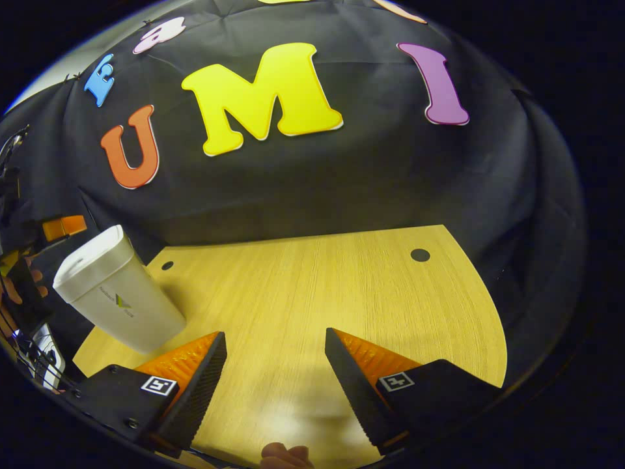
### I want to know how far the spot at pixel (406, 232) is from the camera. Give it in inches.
24.3 inches

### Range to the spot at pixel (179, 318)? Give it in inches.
15.2 inches

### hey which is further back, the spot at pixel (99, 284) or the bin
the bin

